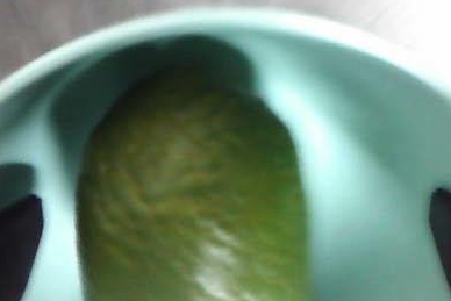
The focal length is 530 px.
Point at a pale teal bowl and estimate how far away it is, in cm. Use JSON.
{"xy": [370, 150], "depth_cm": 14.6}
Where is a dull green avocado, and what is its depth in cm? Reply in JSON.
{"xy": [193, 231], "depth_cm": 10.5}
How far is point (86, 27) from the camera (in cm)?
14.6
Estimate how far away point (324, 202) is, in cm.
15.3
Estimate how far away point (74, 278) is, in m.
0.15
